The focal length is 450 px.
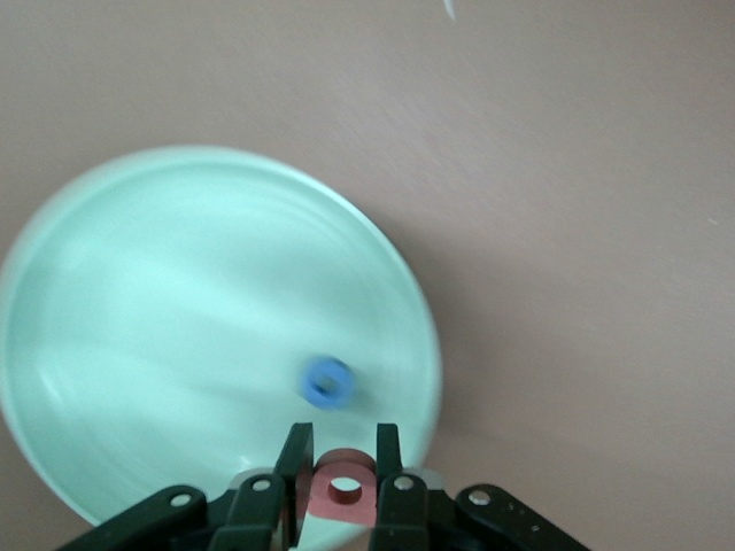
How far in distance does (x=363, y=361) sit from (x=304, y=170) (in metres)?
0.096

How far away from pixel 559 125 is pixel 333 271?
127mm

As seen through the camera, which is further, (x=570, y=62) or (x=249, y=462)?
(x=249, y=462)

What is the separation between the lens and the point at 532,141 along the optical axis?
0.687 feet

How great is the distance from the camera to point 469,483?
24.2cm

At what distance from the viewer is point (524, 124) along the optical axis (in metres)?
0.208

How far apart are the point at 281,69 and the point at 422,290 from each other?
0.403 feet

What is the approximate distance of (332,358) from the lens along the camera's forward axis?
22.1 centimetres

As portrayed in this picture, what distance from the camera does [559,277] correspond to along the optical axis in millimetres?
221

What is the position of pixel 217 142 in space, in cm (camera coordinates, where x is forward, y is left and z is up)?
(20.8, 7.2, 6.5)

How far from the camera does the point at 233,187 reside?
19.7cm

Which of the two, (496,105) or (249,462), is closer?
(496,105)

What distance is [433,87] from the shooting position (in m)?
0.205

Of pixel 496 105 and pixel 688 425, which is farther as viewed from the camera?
pixel 688 425

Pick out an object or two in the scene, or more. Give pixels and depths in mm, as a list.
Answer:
- pinkish-red letter (342,491): 155 mm
- green plate (172,287): 213 mm

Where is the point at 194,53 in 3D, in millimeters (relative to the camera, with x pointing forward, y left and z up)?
(201, 80, 103)

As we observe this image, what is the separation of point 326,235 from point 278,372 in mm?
73

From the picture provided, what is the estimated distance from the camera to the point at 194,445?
0.745 ft
